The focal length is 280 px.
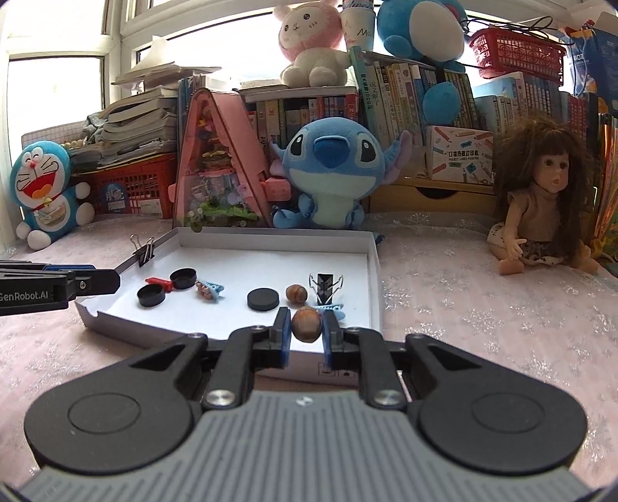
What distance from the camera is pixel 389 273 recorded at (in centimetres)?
34.1

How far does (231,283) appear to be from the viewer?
13.06 inches

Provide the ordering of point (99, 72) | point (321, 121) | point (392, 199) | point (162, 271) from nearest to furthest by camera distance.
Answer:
1. point (162, 271)
2. point (321, 121)
3. point (392, 199)
4. point (99, 72)

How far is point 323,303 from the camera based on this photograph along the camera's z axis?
279 mm

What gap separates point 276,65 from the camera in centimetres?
60.8

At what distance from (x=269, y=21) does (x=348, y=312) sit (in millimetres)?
712

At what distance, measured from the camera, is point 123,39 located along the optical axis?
624 millimetres

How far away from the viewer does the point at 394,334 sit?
243 millimetres

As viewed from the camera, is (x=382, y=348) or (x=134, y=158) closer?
(x=382, y=348)

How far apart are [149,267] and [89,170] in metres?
0.415

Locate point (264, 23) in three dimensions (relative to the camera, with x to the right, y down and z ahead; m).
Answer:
(-0.103, -0.568, 0.571)

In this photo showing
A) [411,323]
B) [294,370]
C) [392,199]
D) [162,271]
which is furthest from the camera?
[392,199]

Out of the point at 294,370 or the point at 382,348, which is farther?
the point at 294,370

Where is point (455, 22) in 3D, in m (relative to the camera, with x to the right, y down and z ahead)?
(0.305, -0.452, 0.391)

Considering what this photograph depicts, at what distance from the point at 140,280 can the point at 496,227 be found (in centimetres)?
53.0

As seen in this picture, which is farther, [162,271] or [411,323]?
[162,271]

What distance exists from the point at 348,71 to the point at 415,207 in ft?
0.996

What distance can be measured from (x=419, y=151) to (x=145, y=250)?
1.591 feet

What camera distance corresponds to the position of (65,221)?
49.9 cm

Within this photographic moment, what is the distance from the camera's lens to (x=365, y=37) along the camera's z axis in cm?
44.5

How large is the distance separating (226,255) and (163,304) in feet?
0.431

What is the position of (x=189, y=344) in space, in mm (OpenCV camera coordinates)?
(-35, 30, 79)

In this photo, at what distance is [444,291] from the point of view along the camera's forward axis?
0.983 feet
